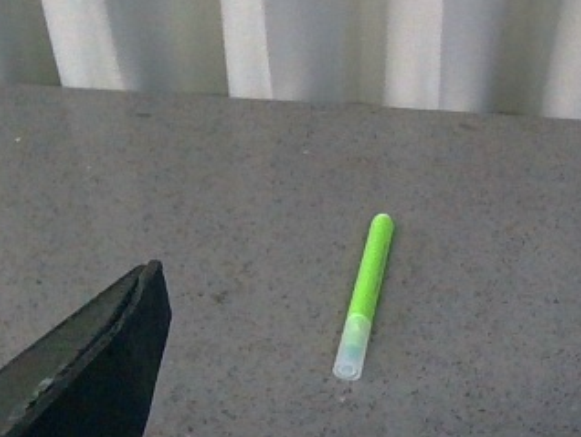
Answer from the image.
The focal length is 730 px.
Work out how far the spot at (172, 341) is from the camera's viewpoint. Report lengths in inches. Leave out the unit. 17.4
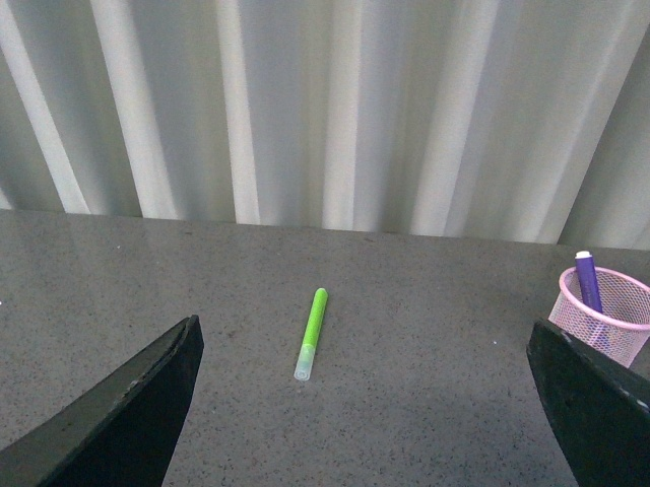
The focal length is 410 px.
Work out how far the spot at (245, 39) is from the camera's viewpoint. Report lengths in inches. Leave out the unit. 19.6
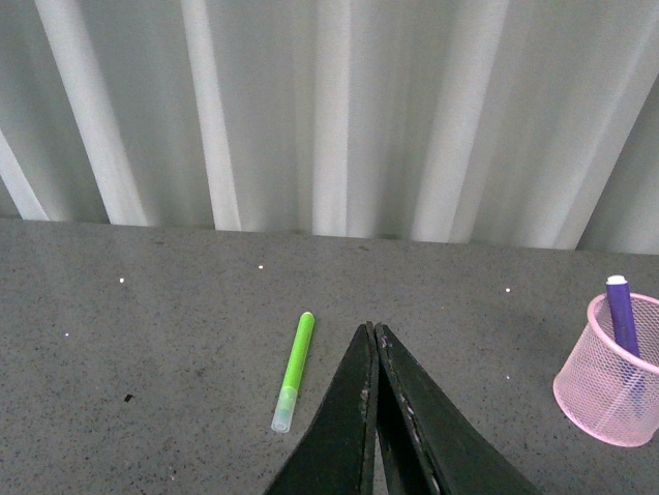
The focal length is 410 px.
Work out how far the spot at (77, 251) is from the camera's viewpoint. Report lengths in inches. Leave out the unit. 21.6
